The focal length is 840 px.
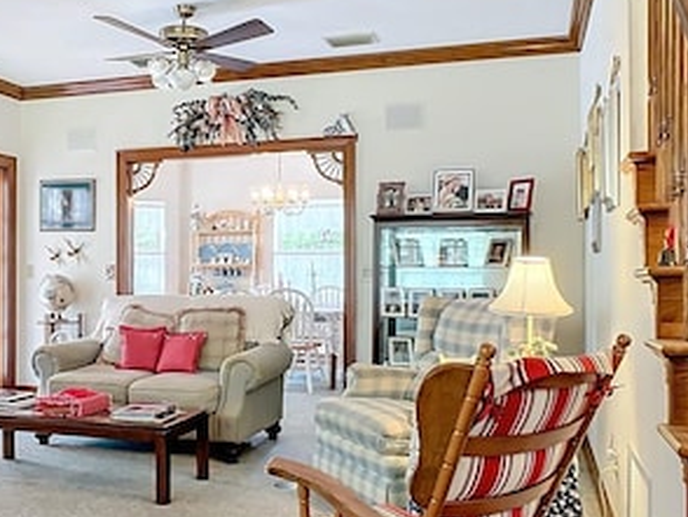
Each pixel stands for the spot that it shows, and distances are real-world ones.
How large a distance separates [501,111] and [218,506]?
3.81 m

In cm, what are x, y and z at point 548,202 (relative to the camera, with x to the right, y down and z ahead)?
(145, -41, 643)

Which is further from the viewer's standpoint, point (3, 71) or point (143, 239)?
point (143, 239)

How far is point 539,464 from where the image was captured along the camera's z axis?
85.0 inches

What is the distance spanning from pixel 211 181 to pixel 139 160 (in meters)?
3.42

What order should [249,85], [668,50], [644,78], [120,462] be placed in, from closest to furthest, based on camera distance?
[668,50], [644,78], [120,462], [249,85]

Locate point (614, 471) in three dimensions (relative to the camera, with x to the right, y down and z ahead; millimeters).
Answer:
(1091, 882, 3697)

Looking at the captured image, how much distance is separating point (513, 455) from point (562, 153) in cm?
473

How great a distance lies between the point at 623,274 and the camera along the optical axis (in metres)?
3.49

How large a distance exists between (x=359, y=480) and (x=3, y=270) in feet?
15.0

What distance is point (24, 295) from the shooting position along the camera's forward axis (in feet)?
23.8

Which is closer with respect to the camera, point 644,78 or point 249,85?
point 644,78

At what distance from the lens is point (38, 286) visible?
23.8ft

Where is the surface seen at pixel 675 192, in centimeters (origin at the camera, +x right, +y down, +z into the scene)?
(85, -17, 237)

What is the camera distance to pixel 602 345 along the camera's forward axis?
4610 millimetres

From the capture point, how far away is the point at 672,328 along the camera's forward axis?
7.83ft

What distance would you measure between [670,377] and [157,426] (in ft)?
8.56

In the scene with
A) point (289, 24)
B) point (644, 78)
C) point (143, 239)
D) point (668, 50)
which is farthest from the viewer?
point (143, 239)

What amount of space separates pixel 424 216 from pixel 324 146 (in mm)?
1012

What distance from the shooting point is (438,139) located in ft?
21.6

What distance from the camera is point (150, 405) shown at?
458 centimetres

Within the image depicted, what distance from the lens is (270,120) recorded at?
6.81 m
